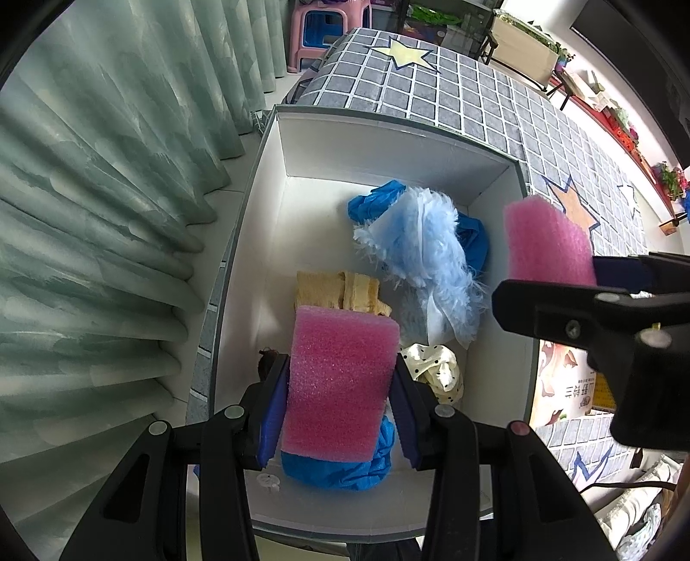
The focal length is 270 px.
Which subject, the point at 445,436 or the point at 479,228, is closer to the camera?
the point at 445,436

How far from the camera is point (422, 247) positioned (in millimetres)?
167

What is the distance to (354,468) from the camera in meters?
0.16

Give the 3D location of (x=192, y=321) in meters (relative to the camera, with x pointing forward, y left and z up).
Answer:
(0.747, 0.464, -0.087)

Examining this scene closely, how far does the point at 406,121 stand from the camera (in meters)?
0.16

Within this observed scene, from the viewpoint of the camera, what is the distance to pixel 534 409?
0.16 m

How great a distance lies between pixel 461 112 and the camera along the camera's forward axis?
0.932ft

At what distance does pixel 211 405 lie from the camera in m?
0.12

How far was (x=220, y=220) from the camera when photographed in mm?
820

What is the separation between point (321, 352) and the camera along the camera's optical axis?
0.10 metres

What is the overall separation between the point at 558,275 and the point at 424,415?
67 mm

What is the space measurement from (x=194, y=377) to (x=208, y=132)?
750mm

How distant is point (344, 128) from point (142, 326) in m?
0.61

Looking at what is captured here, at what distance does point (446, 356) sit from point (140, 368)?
0.69m

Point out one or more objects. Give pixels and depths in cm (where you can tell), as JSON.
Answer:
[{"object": "pink sponge", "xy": [339, 382], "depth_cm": 9.9}, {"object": "white box", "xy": [268, 242]}]

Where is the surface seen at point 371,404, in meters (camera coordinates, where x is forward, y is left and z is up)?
(0.100, -0.013, -0.045)

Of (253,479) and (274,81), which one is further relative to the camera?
(274,81)

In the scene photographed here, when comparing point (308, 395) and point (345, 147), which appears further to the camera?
point (345, 147)
